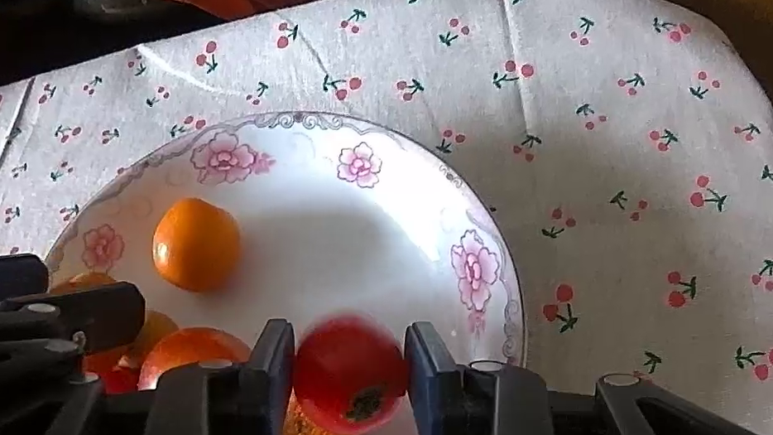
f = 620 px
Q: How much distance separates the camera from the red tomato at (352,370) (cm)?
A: 13.0 cm
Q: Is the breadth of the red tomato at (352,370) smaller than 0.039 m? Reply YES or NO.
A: YES
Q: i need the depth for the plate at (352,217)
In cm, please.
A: 23.2 cm
